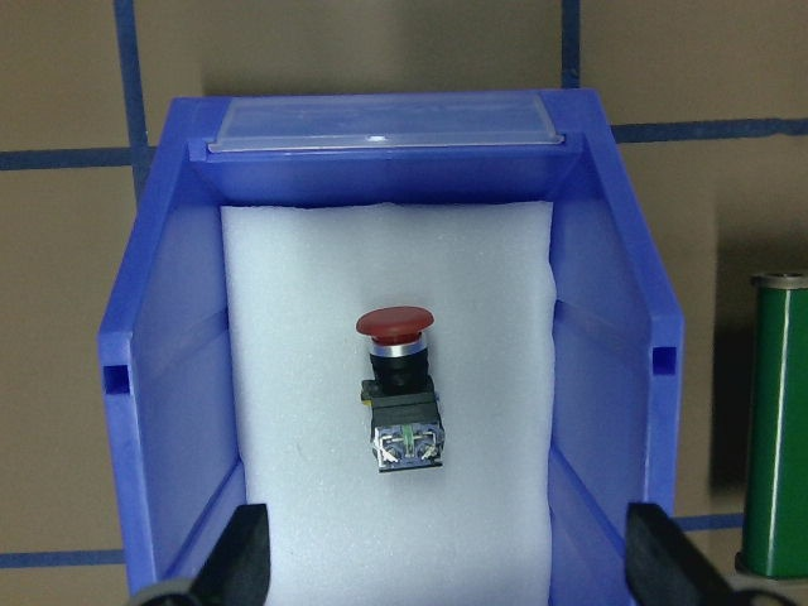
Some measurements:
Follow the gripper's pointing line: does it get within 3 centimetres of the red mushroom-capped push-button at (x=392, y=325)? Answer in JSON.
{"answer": false}

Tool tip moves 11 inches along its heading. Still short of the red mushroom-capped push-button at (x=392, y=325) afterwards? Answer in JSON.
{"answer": false}

